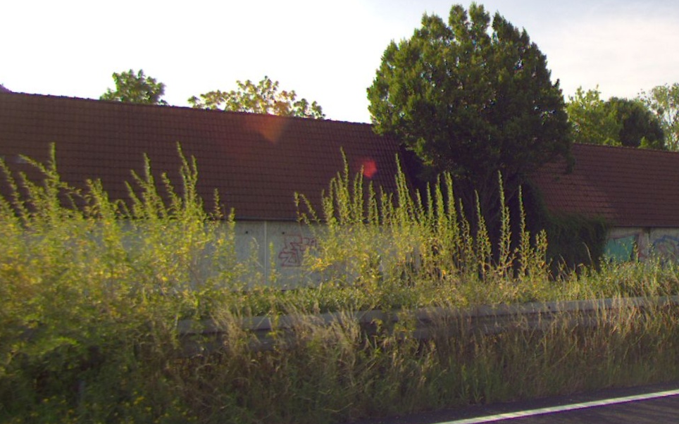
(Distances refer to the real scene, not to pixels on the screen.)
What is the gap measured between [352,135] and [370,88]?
2.41 m

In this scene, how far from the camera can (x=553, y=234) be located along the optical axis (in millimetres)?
29122

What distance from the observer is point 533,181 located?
30222 millimetres

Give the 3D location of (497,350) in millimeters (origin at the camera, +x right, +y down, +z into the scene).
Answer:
(1530, 1298, 6574)

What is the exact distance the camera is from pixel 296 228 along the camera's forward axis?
2580 cm

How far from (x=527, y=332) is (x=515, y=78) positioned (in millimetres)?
19873

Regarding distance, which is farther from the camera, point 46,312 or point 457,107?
point 457,107

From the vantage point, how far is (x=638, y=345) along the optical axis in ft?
23.6

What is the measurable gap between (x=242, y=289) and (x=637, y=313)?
451 cm

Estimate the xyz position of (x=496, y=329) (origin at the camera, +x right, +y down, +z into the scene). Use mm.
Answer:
(1631, 1180, 7027)

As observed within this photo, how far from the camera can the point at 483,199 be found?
2728 cm

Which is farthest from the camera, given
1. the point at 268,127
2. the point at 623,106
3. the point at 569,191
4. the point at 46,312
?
the point at 623,106

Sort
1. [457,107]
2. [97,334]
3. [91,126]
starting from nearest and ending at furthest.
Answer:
1. [97,334]
2. [457,107]
3. [91,126]

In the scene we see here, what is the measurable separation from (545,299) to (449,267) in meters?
1.22

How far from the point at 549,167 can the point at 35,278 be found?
24287 millimetres

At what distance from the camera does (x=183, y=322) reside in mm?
5585

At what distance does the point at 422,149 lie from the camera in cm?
2722

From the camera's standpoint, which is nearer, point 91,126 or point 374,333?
point 374,333

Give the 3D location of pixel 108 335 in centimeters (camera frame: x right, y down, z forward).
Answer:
(-161, 85, 536)

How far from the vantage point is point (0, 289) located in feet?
18.9

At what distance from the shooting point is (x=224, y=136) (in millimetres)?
27067

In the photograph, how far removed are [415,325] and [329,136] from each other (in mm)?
22239

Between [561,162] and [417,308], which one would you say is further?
[561,162]
